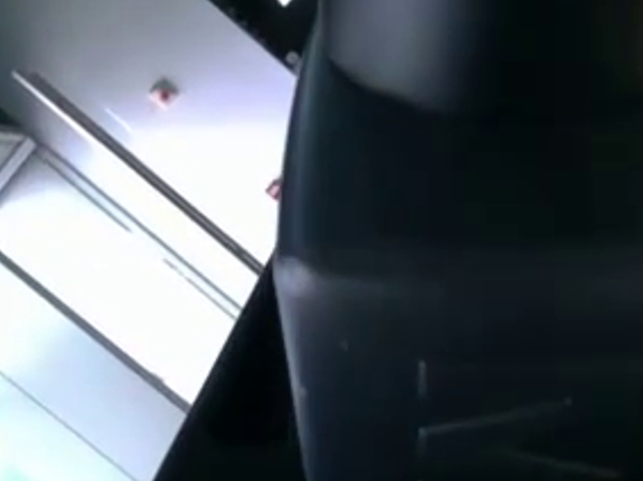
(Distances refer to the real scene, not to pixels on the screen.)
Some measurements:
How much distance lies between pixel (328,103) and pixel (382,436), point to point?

about 2.9 centimetres

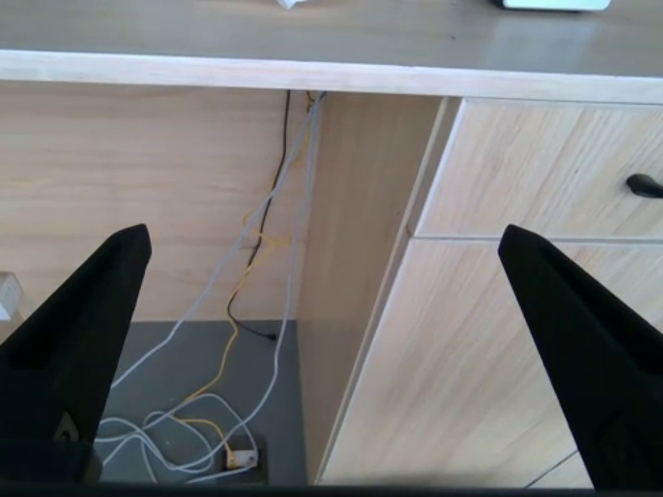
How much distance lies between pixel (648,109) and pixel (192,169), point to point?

about 72.4 centimetres

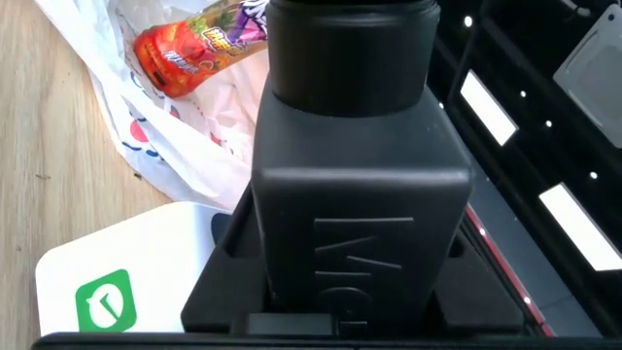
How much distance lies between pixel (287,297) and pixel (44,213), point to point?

about 11.8 centimetres

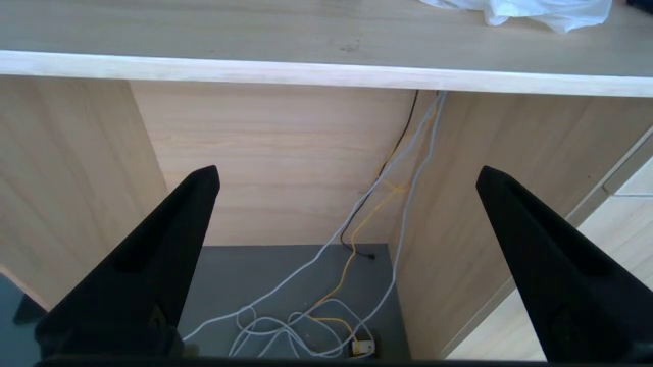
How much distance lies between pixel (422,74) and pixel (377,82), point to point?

about 3.8 centimetres

